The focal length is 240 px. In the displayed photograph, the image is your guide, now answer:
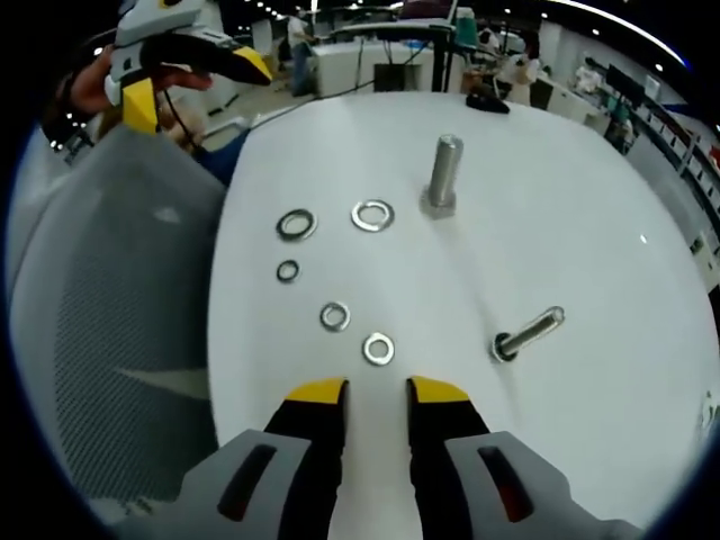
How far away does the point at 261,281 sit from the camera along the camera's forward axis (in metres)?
0.16

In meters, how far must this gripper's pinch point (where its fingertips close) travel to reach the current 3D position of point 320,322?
0.05

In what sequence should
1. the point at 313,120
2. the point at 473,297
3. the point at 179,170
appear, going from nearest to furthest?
1. the point at 473,297
2. the point at 179,170
3. the point at 313,120

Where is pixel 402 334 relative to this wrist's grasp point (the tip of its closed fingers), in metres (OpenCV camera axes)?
(0.016, -0.025, 0.014)

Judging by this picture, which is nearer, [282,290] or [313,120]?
[282,290]

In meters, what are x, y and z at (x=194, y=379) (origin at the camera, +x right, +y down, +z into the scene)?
(-0.149, 0.090, 0.148)

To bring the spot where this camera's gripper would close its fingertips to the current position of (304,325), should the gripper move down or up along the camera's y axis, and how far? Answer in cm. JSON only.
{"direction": "up", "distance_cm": 2.9}

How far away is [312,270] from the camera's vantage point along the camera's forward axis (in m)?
0.17

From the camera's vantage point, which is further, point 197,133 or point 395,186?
point 197,133

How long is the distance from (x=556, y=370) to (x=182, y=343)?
29.2 centimetres

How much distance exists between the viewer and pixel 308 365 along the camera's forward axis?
0.13 m

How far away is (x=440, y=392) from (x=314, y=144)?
0.979ft

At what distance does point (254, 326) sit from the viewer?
5.69 inches

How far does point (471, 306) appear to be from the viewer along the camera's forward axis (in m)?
0.15

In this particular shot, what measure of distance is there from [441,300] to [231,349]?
14.5 cm

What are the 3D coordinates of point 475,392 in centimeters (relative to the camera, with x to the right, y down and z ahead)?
(6.3, 6.9, 11.8)

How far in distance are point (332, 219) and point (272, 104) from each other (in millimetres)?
3842

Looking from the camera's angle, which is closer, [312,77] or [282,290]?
[282,290]

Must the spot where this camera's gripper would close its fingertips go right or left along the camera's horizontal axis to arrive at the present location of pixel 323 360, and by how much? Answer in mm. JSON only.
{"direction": "left", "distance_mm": 30}

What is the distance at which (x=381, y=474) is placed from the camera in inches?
3.77

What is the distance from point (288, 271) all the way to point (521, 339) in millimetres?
157

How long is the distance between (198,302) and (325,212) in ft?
0.50

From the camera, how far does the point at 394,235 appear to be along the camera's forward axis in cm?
18.1

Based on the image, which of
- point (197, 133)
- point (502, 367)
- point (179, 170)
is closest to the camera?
point (502, 367)

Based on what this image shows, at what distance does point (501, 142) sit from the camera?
27.7 cm

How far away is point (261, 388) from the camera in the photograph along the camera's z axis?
4.83 inches

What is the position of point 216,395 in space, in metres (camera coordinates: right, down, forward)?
(-0.099, 0.080, 0.118)
